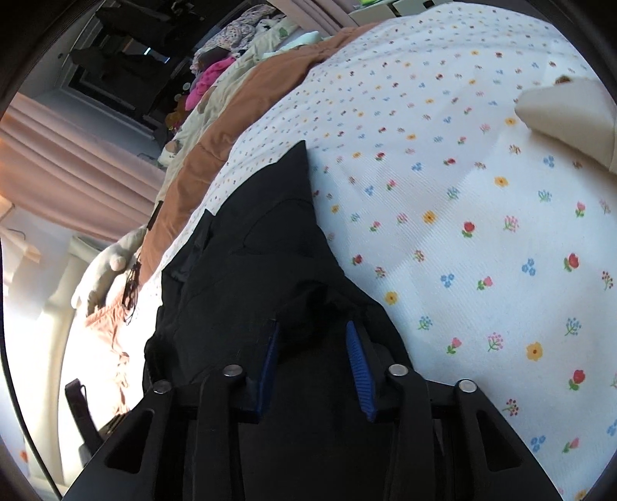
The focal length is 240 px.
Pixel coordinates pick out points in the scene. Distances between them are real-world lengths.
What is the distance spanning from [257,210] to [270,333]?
154mm

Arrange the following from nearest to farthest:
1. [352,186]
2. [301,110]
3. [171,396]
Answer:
1. [171,396]
2. [352,186]
3. [301,110]

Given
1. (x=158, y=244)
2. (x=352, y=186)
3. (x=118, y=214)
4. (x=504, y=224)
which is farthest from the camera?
(x=118, y=214)

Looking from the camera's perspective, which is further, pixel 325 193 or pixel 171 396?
pixel 325 193

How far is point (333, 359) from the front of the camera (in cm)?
12.5

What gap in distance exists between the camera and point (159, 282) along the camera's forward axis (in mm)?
543

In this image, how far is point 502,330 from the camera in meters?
0.069

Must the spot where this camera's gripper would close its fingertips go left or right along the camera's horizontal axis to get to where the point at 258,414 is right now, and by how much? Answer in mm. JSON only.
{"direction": "left", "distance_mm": 18}

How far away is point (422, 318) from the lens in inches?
3.95

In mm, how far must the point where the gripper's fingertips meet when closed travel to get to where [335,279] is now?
31

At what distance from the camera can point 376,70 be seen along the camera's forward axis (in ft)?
0.660

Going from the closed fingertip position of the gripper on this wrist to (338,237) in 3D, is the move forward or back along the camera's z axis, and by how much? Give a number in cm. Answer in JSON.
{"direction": "forward", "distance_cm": 3.5}

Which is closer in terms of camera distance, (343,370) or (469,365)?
(469,365)

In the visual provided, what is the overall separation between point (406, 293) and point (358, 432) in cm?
7.8

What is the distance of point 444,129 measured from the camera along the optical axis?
0.124m

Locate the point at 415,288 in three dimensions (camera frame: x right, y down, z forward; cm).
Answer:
(5.0, 1.2, 10.9)

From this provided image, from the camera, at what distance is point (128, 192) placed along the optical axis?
3.653ft

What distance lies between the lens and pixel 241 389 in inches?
2.74

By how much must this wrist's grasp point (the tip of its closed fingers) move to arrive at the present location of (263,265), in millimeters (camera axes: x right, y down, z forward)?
(-38, -36, 44)

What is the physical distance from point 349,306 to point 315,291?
2.2cm

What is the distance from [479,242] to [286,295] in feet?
0.370

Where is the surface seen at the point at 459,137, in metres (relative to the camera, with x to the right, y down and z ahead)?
(0.092, -0.080, 0.112)

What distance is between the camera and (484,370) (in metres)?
0.069

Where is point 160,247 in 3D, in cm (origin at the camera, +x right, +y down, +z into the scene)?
(-43.0, -4.9, 56.9)

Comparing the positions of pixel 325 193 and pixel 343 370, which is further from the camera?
pixel 325 193

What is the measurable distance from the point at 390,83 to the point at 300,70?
29.9 centimetres

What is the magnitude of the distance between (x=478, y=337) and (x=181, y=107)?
192.0 cm
